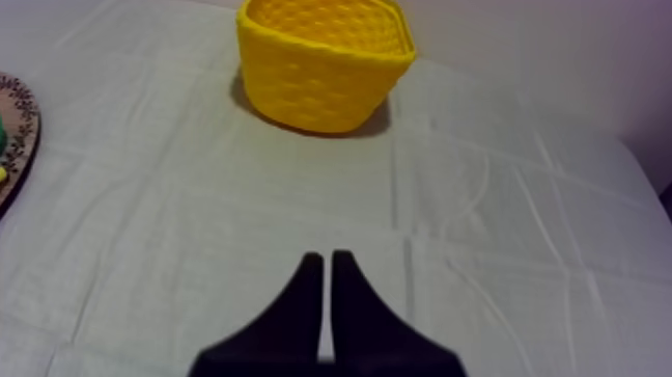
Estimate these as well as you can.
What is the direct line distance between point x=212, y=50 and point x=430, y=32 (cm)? 33.1 centimeters
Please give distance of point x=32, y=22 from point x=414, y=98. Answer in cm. 57.1 centimeters
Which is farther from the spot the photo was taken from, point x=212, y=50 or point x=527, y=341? Point x=212, y=50
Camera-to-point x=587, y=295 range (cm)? 35.6 centimeters
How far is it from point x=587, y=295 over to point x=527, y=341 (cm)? 11.7 centimeters
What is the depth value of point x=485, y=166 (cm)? 45.4 centimeters
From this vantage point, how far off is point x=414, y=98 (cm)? 51.6 centimeters
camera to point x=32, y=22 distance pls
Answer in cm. 43.4 centimeters
